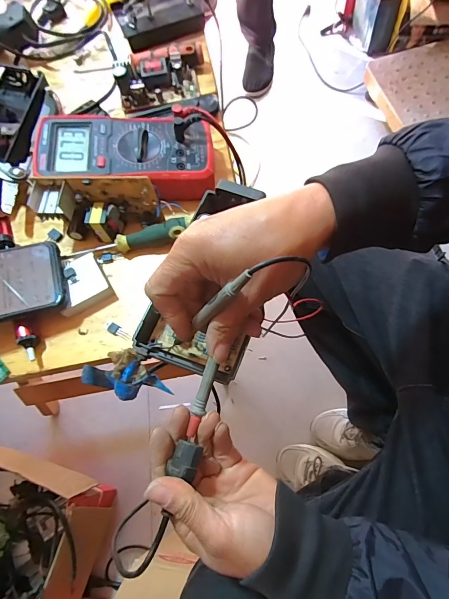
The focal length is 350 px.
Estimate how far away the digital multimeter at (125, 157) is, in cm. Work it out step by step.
Edges: (31, 156), (215, 162)
Real size ≈ 20.0 cm
Size in pixels = sqrt((215 - 31)^2 + (162 - 156)^2) = 184 px
Distance from the camera = focal length * real size / size in pixels = 350 * 20.0 / 184 = 38.0 cm
